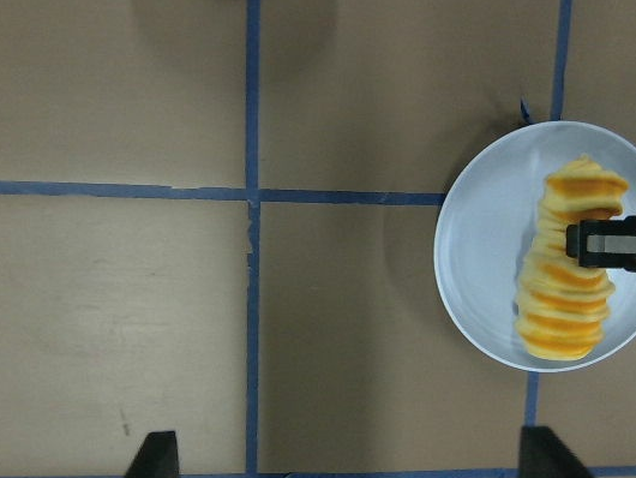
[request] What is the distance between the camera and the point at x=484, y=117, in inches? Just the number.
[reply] 17.7
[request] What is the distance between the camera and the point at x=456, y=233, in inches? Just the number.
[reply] 17.8
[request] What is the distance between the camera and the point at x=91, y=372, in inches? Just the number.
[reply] 17.3
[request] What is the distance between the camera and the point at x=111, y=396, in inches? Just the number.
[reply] 17.5
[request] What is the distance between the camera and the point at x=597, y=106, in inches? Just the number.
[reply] 18.1
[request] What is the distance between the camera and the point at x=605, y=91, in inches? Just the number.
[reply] 18.0
